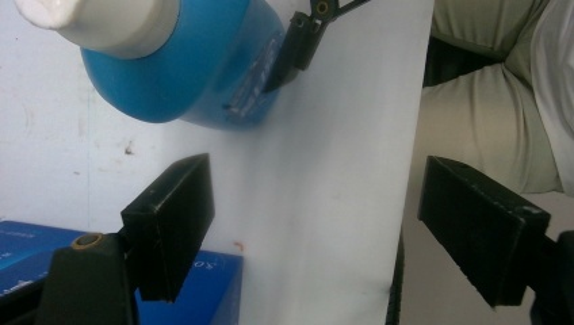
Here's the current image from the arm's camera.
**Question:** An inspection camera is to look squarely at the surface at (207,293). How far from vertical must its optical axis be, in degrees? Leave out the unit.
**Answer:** 89

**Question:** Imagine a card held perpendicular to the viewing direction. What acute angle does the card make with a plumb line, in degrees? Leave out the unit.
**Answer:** 82

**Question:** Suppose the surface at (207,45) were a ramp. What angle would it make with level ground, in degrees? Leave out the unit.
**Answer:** 52

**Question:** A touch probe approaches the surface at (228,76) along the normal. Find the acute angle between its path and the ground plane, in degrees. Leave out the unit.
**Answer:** 1

